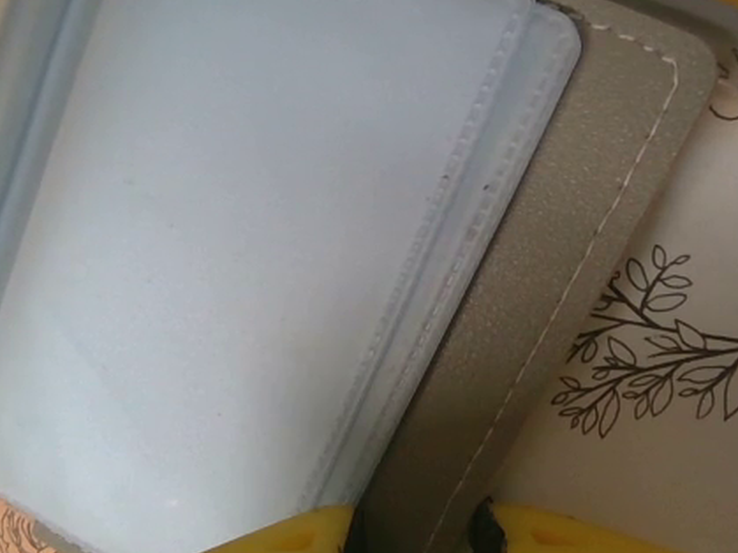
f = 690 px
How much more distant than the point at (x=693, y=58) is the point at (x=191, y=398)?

2.2cm.

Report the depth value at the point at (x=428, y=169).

8.1cm.

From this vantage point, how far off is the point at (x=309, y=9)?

8.5cm.

